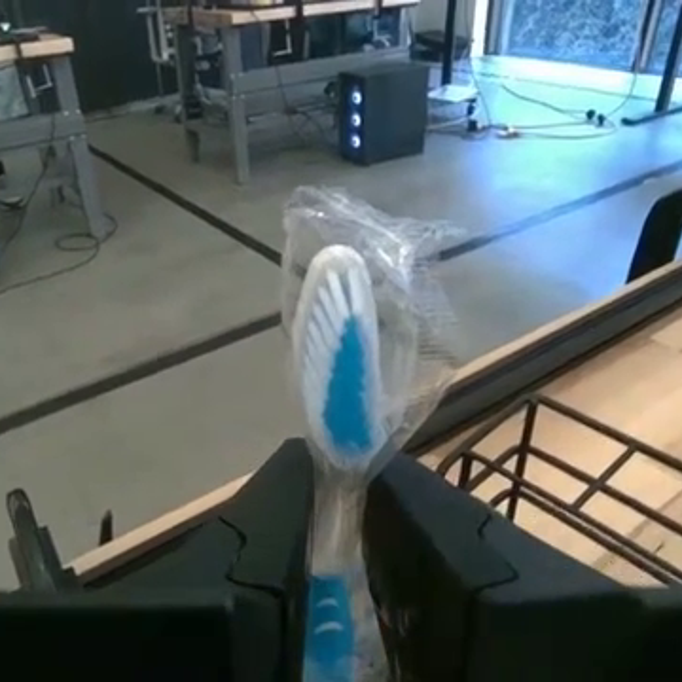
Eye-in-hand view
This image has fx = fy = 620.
1. What left-right shift would put the TCP in line with the plastic-wrapped blue-and-white toothbrush at [334, 372]? Reply in plain English.
Just about 0.1 in left.
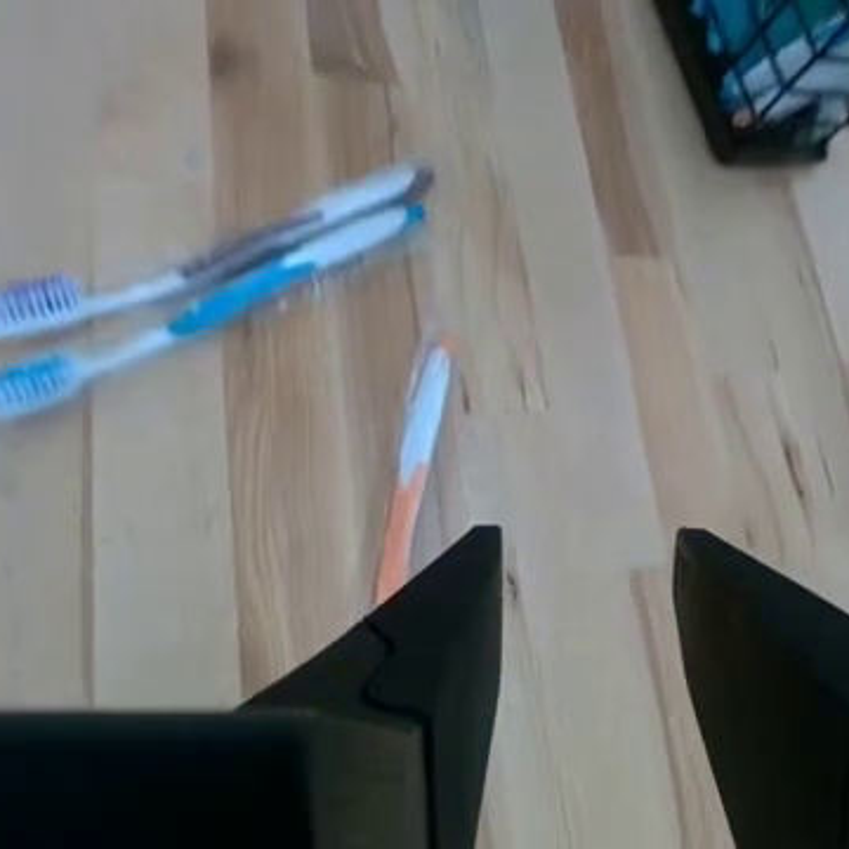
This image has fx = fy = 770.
2. What left-right shift would put the TCP in line with the orange toothbrush? Reply in plain English.
Just about 2.0 in left.
